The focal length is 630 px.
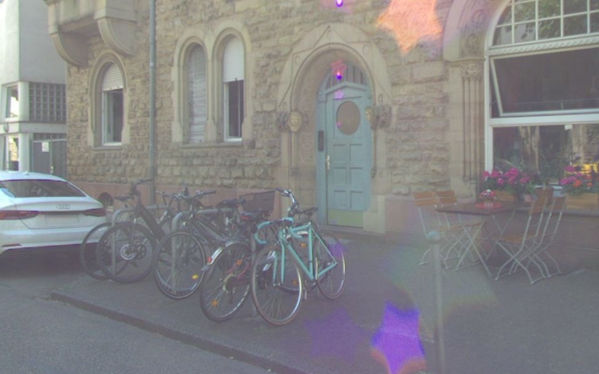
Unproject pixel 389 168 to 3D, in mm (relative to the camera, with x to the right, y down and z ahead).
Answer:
(1368, -284, 9510)

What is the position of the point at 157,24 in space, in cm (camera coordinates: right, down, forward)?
(-313, -350, 1401)

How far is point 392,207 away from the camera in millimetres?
9447

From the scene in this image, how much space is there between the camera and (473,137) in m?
8.49

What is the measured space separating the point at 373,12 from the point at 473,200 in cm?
322

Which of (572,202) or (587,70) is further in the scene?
(587,70)

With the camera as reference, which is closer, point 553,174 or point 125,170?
point 553,174

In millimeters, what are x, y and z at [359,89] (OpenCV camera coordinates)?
(1010, -1578, 10405)

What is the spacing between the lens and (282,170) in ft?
36.9

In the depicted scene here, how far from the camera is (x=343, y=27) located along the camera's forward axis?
10.0 meters

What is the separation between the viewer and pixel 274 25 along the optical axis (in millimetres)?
11265

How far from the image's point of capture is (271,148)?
37.3ft

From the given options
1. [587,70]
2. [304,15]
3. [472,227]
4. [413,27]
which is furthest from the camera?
[587,70]

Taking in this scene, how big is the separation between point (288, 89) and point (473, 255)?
4418mm

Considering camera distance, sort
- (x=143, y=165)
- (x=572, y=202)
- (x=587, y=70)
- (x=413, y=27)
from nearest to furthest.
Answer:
(x=572, y=202) → (x=413, y=27) → (x=587, y=70) → (x=143, y=165)

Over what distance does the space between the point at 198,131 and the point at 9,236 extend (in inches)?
213

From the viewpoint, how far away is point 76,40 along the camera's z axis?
16.3 meters

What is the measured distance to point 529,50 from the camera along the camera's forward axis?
815cm

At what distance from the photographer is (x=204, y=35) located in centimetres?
1275

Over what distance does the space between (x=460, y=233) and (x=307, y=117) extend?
370 cm

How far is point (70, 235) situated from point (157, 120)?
5.43 m

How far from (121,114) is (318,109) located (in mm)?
8367

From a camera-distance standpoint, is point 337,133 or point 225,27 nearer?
point 337,133
